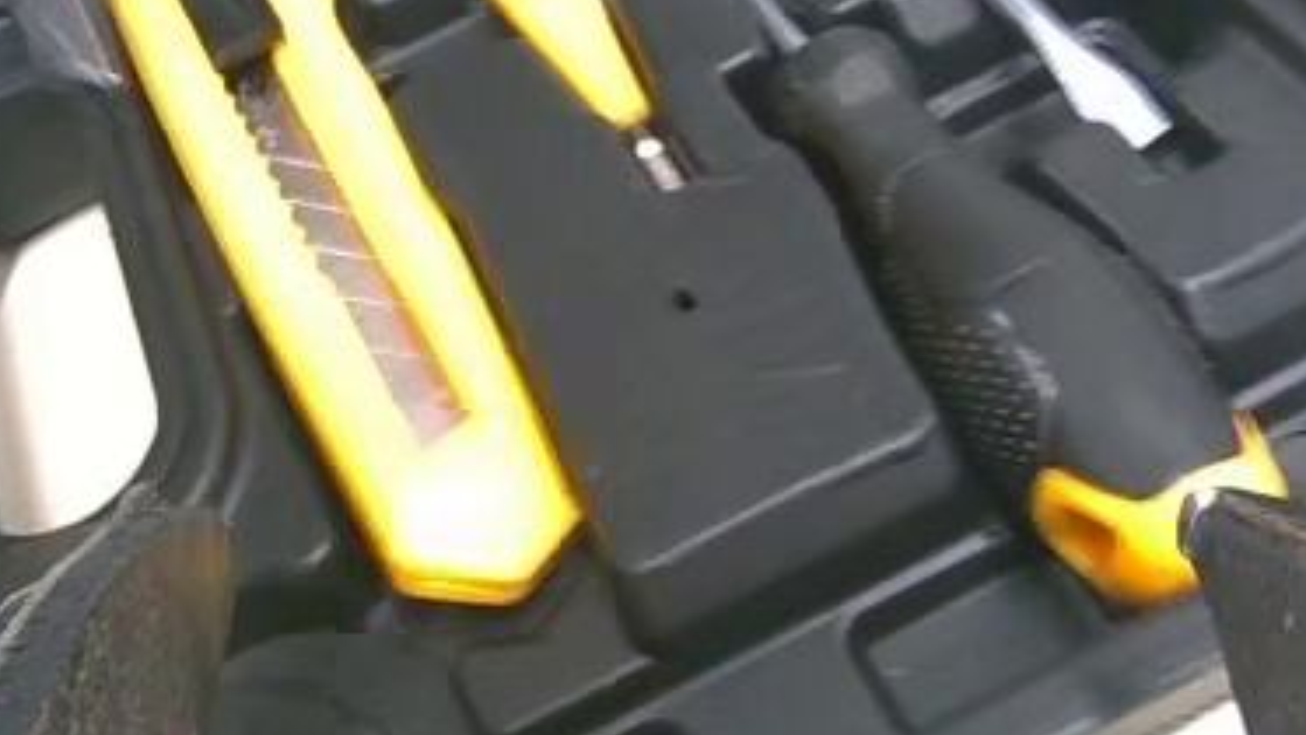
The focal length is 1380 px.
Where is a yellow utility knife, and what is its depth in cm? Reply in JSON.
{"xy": [362, 295], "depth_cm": 17.8}
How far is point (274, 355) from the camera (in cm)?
17.6
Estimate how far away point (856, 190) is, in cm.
16.6
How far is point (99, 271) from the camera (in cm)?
20.1
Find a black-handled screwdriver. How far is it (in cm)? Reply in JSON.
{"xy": [1073, 383], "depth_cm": 14.2}
